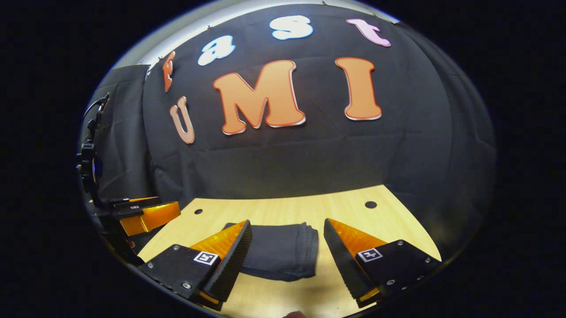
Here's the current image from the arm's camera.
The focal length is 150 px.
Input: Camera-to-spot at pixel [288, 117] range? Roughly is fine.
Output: 21 inches
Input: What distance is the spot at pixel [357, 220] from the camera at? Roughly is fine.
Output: 17 inches
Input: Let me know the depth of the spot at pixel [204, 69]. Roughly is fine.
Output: 19 inches
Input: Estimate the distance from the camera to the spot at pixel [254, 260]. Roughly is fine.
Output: 12 inches
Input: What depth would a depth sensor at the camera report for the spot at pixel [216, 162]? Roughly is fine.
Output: 27 inches
